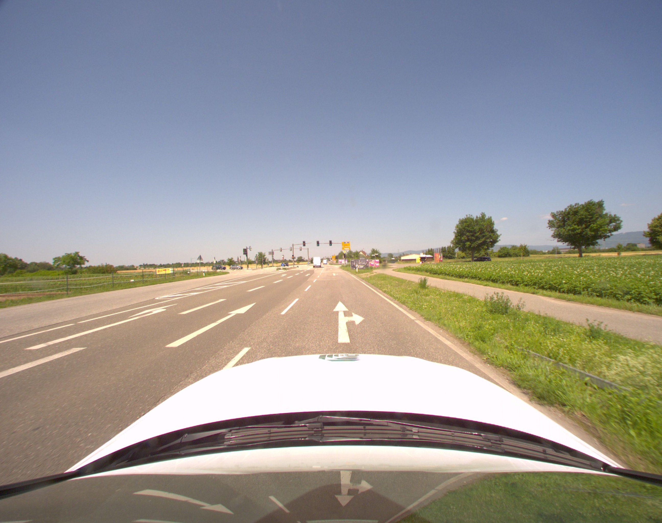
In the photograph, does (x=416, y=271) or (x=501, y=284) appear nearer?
(x=501, y=284)

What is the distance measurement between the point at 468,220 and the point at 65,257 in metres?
112

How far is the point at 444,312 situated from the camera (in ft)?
22.0

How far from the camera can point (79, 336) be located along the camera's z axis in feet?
17.6

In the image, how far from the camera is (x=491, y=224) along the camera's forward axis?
181 feet

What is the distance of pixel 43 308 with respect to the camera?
10.3 metres

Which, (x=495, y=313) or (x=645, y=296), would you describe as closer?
(x=495, y=313)

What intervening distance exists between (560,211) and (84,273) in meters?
126

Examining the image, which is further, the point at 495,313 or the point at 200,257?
the point at 200,257

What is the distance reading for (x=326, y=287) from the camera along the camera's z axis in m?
15.0

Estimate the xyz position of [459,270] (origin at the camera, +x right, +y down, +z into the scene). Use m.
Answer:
(11.29, 0.92, 22.53)

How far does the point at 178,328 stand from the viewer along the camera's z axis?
19.6 feet

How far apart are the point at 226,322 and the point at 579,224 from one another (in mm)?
73039

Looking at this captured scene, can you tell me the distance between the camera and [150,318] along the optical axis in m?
7.03

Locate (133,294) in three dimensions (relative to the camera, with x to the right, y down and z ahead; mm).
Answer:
(-11692, 1972, 14359)

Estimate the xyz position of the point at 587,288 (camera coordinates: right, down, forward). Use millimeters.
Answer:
(10583, 1180, 10419)

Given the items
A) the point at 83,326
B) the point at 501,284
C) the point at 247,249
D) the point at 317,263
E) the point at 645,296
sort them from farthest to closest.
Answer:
the point at 247,249 → the point at 317,263 → the point at 501,284 → the point at 645,296 → the point at 83,326

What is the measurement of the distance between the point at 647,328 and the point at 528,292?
20.3 ft

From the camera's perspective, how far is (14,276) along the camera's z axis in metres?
76.4

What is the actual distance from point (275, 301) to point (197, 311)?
268 cm

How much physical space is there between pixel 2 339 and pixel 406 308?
31.5ft

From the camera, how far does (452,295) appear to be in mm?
9442

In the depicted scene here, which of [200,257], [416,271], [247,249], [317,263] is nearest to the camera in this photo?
[416,271]
